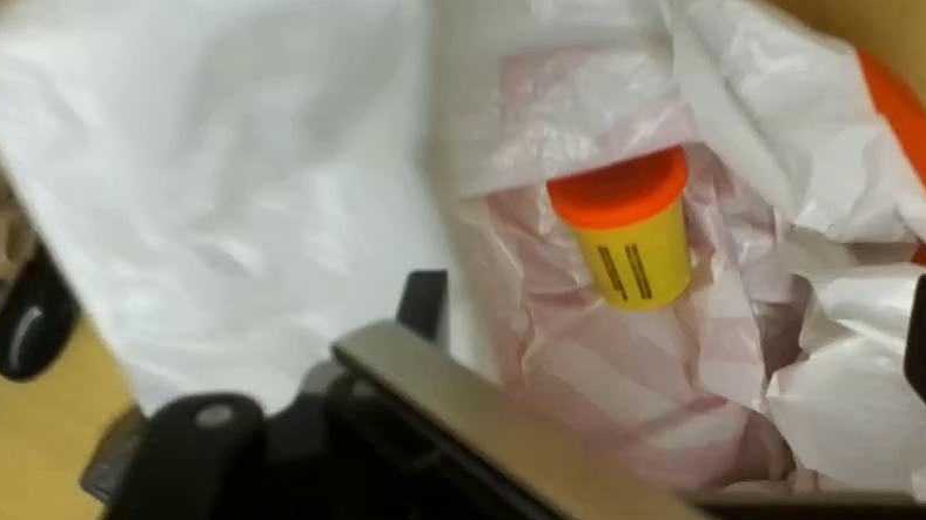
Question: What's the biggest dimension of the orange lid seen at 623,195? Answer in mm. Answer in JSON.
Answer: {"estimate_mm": 47}

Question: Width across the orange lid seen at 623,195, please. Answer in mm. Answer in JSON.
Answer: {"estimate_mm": 22}

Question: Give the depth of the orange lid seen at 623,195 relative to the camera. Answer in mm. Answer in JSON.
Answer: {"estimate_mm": 300}

